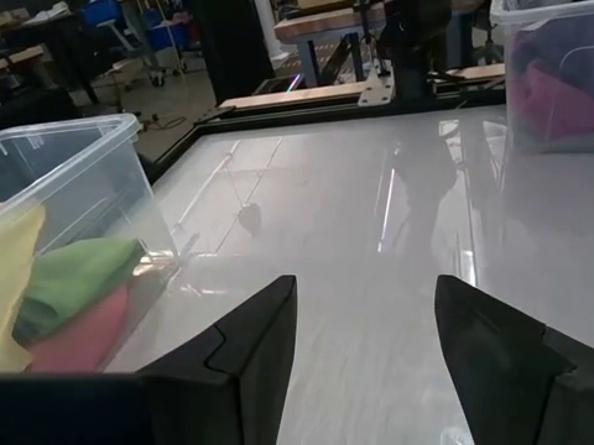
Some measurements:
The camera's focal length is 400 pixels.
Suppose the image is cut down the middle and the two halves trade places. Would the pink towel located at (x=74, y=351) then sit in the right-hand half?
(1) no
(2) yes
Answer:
2
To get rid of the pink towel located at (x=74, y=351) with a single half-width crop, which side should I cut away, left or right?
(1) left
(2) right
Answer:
1
